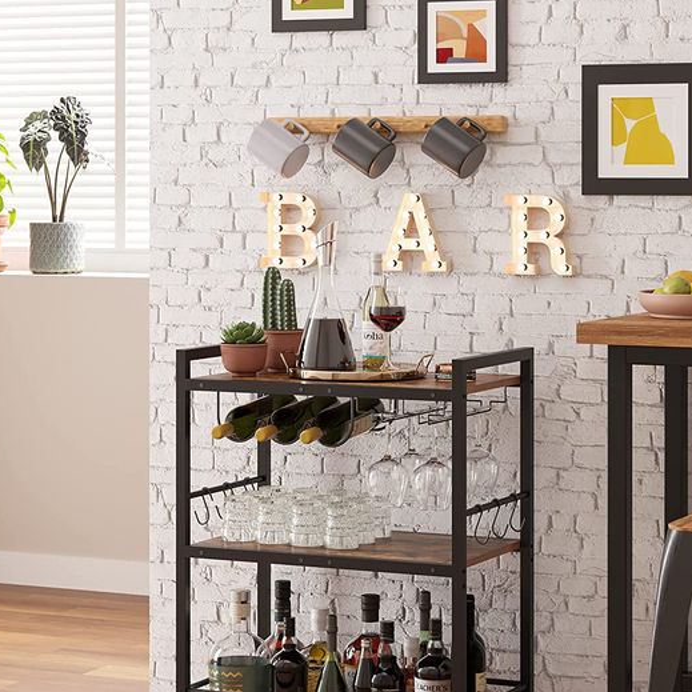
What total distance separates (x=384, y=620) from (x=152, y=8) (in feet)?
5.32

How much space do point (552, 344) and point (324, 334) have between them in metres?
0.56

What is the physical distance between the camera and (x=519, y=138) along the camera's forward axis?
4.12 metres

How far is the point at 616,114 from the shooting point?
13.1ft

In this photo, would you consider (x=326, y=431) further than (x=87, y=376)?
No

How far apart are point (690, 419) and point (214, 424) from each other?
1182 millimetres

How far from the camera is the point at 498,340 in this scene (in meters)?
4.17

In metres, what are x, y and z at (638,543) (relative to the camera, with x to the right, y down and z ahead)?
(0.66, 0.45, 4.04)

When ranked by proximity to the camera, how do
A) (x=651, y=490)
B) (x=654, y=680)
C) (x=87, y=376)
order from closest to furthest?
(x=654, y=680) → (x=651, y=490) → (x=87, y=376)

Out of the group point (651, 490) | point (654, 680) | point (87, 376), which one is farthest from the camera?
point (87, 376)

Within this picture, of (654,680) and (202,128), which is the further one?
(202,128)

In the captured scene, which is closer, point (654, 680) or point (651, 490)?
point (654, 680)

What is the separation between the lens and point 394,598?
14.1 feet

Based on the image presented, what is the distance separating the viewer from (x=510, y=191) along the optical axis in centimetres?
413

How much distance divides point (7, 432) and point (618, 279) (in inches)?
116

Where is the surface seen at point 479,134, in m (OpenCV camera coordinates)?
(0.30, -0.48, 4.09)

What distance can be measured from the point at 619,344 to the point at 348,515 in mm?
733

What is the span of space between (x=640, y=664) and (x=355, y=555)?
737mm

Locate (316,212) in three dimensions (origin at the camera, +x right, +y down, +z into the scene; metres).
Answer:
(-0.07, -0.32, 4.30)

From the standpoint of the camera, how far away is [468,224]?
13.7ft

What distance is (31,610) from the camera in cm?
591

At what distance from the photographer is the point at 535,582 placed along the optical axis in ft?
13.6

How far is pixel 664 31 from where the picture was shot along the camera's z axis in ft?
13.0
